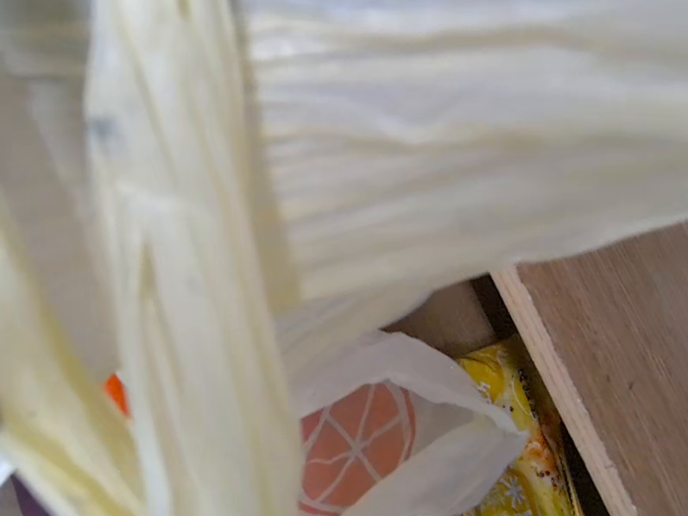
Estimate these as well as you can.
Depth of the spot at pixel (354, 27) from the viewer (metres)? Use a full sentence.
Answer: Measured from the camera, the spot at pixel (354, 27) is 0.049 m away.
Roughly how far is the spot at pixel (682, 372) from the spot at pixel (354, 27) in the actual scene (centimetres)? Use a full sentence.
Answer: Measured point to point, the spot at pixel (682, 372) and the spot at pixel (354, 27) are 27.0 cm apart.
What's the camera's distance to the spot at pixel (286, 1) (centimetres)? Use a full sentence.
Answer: Along the camera's viewing axis, the spot at pixel (286, 1) is 4.8 cm out.
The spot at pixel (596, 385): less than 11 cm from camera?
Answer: nope
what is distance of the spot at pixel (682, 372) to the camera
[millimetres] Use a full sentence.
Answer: The spot at pixel (682, 372) lies at roughly 274 mm from the camera.
